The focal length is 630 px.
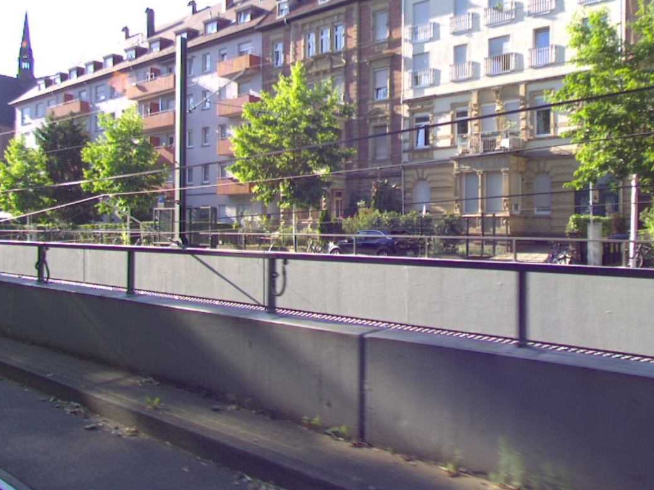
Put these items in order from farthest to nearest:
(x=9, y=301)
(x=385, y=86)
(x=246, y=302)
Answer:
(x=385, y=86), (x=246, y=302), (x=9, y=301)

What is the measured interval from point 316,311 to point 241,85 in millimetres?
34556

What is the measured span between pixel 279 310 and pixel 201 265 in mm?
3446

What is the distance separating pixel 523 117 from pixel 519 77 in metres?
2.02

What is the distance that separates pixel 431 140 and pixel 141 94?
96.9ft

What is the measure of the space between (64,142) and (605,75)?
47.3 meters

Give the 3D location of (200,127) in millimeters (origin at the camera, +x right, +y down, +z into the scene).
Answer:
(-9935, -9048, 49896)

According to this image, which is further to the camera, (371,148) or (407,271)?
(371,148)

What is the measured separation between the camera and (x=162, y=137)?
2114 inches

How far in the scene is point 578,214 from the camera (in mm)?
24016

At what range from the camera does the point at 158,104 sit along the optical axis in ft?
177

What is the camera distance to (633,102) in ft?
56.3

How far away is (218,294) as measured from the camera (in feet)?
58.5

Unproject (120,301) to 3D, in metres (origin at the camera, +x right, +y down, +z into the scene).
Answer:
(-6.96, 1.84, 21.62)

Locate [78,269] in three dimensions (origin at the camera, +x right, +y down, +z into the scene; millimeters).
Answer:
(-9132, 847, 23585)

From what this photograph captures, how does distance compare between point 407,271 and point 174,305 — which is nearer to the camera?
point 407,271

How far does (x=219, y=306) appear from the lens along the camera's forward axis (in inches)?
702

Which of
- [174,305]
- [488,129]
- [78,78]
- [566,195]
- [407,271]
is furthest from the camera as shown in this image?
[78,78]

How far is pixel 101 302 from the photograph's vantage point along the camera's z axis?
22.4m

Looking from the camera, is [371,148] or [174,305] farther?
[371,148]

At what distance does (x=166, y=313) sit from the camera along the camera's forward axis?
1969 cm

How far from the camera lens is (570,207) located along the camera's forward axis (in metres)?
29.8

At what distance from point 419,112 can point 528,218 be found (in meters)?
8.95
